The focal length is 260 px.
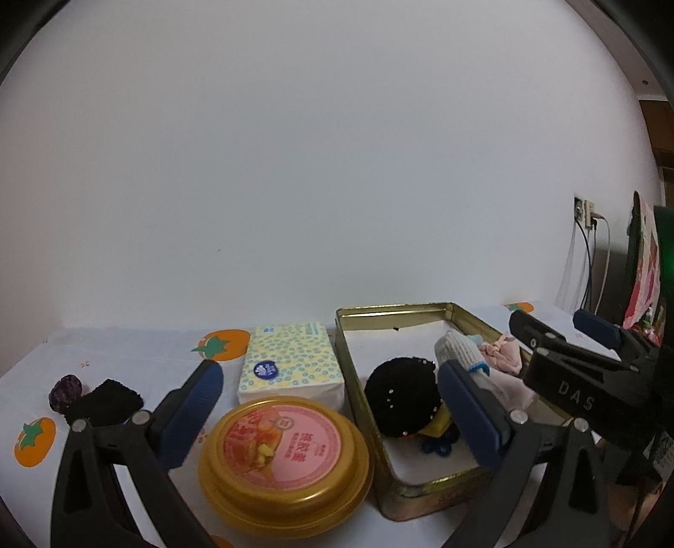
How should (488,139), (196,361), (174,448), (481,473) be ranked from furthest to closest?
(488,139)
(196,361)
(481,473)
(174,448)

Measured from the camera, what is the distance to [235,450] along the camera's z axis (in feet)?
0.394

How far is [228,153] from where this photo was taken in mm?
336

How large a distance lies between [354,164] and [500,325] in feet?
1.226

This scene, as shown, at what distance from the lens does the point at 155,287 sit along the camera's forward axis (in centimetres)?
36.0

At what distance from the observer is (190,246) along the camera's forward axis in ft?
1.179

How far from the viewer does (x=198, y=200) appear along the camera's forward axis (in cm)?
34.6

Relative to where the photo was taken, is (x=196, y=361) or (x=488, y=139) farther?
(x=488, y=139)

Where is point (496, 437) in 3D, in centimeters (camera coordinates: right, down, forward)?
(4.8, 4.7, 5.5)

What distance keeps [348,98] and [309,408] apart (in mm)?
412

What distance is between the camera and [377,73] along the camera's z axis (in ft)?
1.089

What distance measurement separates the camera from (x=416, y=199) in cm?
40.5

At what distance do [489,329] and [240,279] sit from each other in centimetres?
36.8

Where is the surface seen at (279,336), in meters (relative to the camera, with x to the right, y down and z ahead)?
(-0.063, 0.068, 0.275)

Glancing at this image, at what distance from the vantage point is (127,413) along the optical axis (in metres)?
0.169

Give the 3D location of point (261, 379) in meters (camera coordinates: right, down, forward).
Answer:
(-0.064, 0.088, 0.200)

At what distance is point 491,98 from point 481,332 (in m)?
0.459

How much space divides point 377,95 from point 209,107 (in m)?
0.265

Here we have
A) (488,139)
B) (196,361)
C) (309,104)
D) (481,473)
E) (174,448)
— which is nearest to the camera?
(174,448)

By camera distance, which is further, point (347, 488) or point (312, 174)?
point (312, 174)

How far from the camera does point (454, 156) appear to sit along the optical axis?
15.53 inches

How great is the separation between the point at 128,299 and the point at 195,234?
0.601ft

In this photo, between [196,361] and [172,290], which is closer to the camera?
[196,361]
